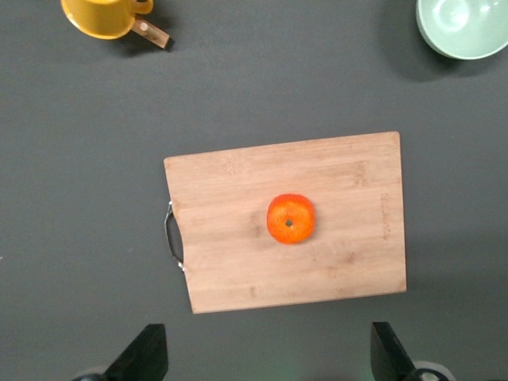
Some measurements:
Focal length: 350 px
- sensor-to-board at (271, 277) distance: 525 mm
